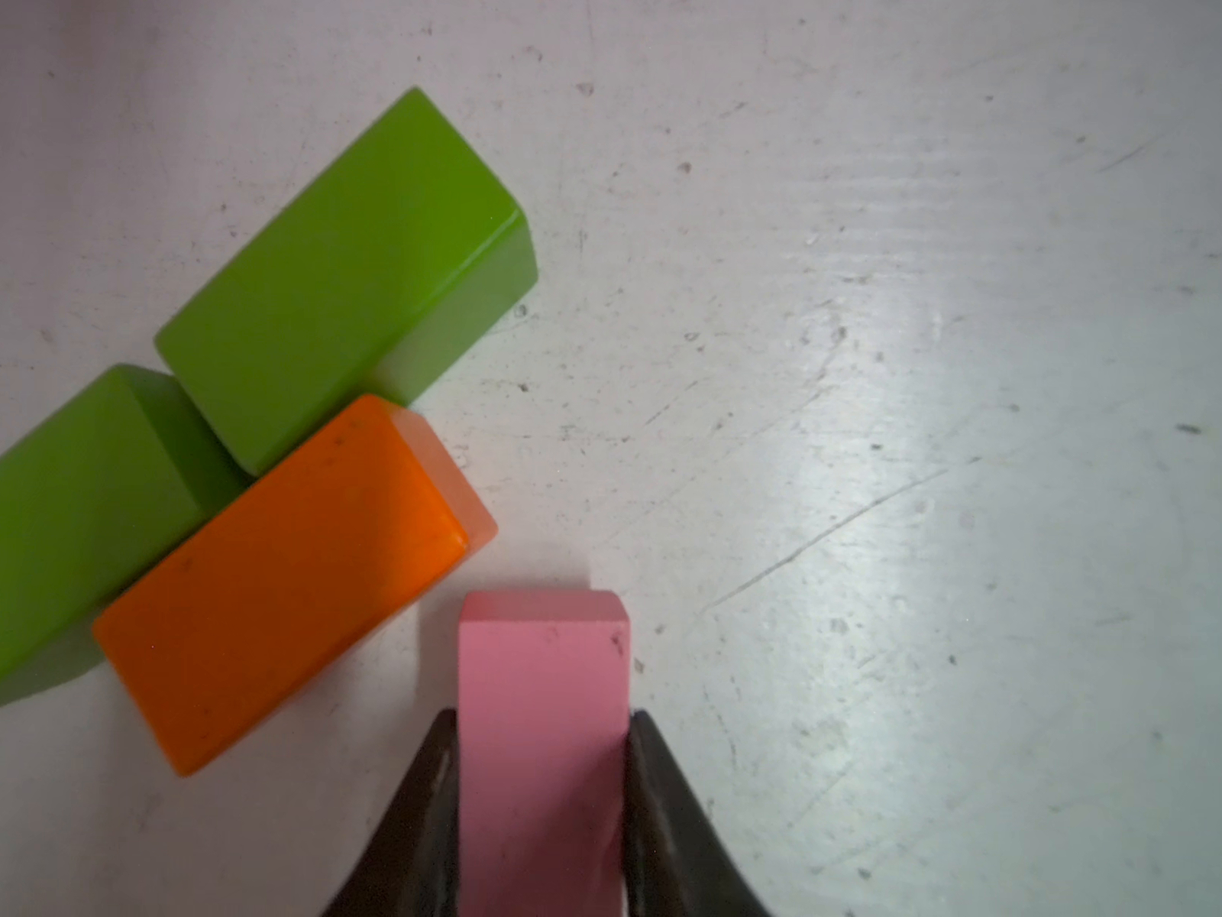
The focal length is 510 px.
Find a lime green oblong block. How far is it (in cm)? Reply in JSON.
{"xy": [390, 265], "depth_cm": 8.3}
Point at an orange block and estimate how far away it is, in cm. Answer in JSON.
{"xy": [364, 517], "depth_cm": 8.1}
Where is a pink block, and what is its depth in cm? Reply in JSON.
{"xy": [543, 641], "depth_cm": 8.3}
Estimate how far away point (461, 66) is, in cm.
11.4
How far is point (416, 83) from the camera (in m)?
0.11
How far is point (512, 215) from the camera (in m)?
0.08
